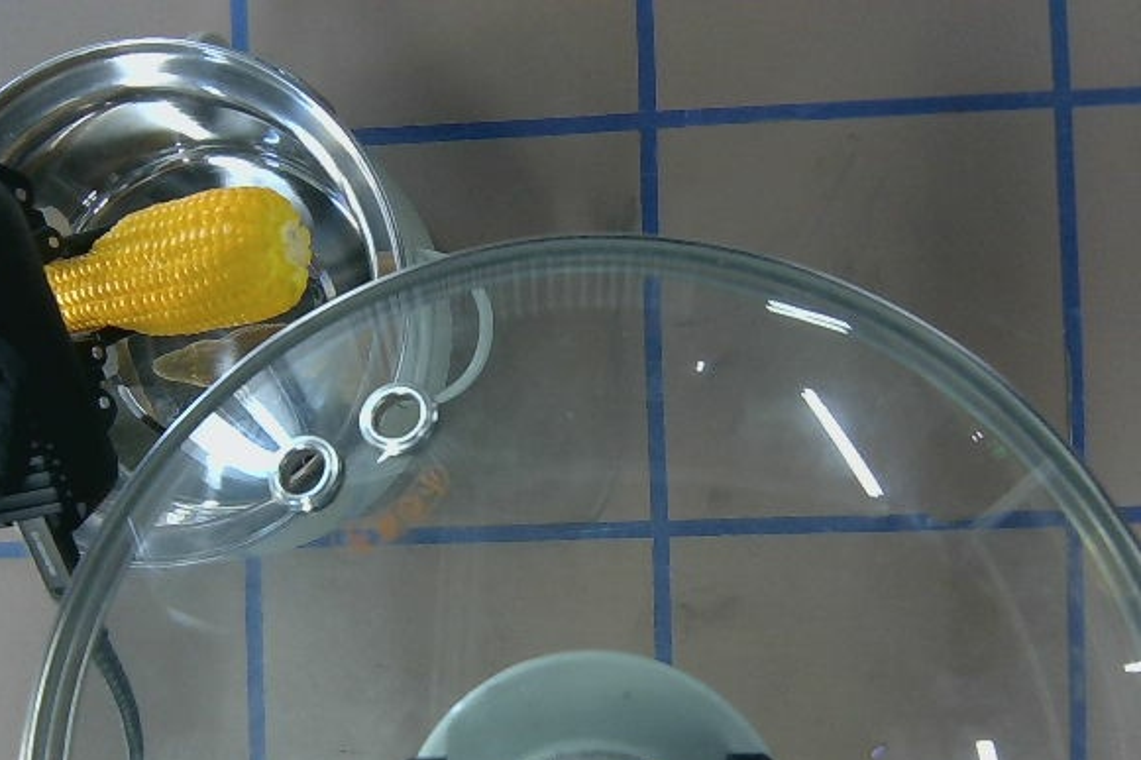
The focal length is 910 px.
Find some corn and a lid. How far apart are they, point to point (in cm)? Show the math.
Corn: at (209, 260), depth ≈ 33.9 cm
Lid: at (702, 460), depth ≈ 51.4 cm
Gap across the image ≈ 23.1 cm
Depth gap = 51.4 - 33.9 = 17.5 cm
Distance = √(gap across the image² + depth gap²) = √(23.1² + 17.5²) = 29.0 cm
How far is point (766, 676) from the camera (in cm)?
51.4
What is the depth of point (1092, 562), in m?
0.187
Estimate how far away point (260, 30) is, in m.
0.535
